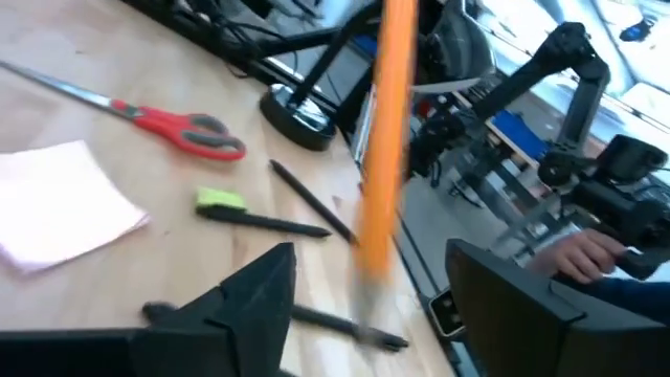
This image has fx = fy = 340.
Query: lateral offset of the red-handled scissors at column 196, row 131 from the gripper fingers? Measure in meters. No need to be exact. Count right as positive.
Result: -0.15
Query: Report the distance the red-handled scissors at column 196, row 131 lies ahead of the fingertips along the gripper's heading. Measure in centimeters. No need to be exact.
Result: 23
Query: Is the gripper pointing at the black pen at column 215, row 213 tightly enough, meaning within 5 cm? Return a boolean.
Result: False
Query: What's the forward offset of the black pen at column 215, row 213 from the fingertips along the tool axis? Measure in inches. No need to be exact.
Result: 6
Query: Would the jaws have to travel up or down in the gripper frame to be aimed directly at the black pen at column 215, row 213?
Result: down
